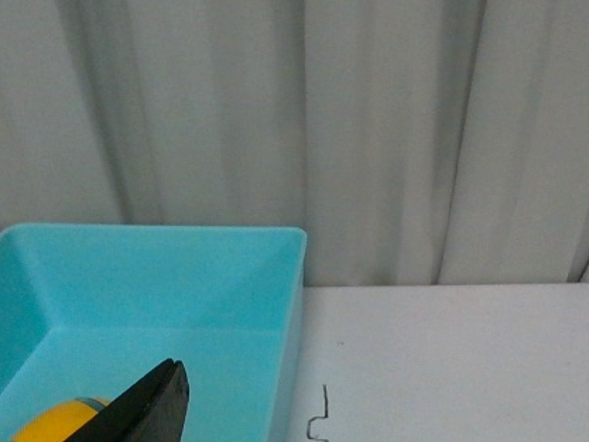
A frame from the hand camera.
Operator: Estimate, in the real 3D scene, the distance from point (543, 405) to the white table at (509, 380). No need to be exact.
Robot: ~3 cm
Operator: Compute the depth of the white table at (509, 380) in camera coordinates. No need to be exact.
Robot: ~43 cm
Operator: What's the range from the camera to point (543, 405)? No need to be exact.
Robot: ~41 cm
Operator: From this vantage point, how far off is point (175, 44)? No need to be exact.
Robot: ~43 cm
